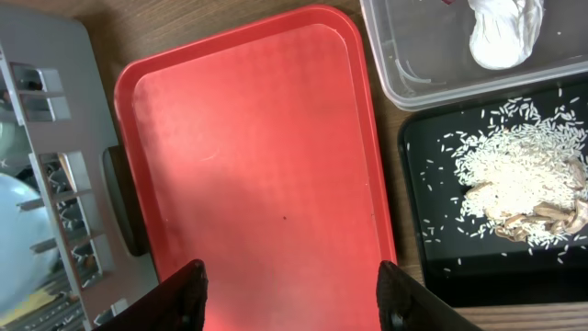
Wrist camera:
- From the tips of the fingers, how far is it to the black tray near x=517, y=279? In cm, please. No need to be exact. Answer in a sentence.
- The gap between the jaw tips and the black tray near x=517, y=279 is about 30 centimeters.
- From the tips of the fingers, how far is it to the red tray near x=245, y=111? In cm, please. No need to be exact. Answer in a sentence.
- The gap between the jaw tips and the red tray near x=245, y=111 is about 27 centimeters.
- From the tips of the fingers, how far is it to the white tissue? In cm, please. No need to be exact. Answer in a sentence.
- The gap between the jaw tips and the white tissue is about 26 centimeters.
